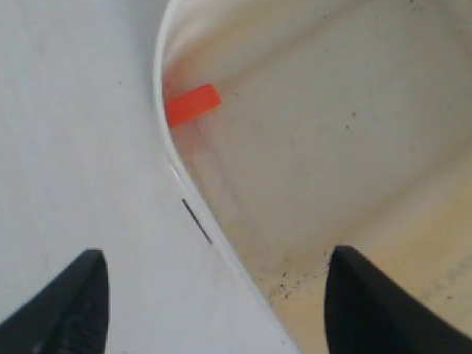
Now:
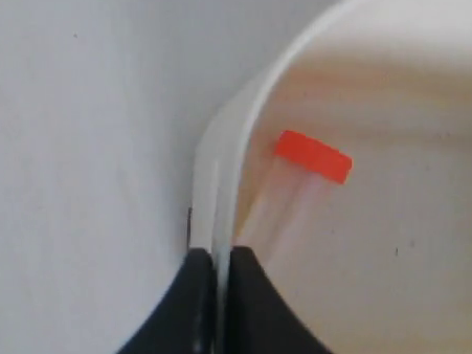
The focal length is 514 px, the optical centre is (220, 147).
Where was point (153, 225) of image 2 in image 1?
[184, 233]
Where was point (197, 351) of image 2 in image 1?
on the gripper
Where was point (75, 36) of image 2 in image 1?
[117, 77]
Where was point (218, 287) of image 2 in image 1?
on the gripper
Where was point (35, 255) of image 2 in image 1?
hidden
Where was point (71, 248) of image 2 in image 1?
[117, 254]
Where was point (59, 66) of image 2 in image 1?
[104, 102]
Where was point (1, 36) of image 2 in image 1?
[58, 79]
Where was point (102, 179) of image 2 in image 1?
[141, 195]
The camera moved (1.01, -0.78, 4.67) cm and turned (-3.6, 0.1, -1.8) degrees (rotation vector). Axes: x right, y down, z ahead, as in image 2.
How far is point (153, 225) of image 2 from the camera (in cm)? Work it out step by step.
Match in image 1: (184, 233)
Lens distortion: small
Without the rotation = (184, 233) rotated by (3.6, -0.1, 1.8) degrees = (181, 199)
Shift in x = 181 - 153 = 28 px
Pixels from centre = 181 - 220 = -39 px
Depth = (focal length * move right - pixels from centre * move ahead) / shift = (514 * 1.01 - (-39) * 4.67) / 28 = (519.14 - (-182.13)) / 28 = 701.27 / 28 = 25.0 cm
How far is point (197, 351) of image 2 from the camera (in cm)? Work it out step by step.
Match in image 1: it moves with the camera, so can't triangulate
Depth by eye: about 7.5 cm
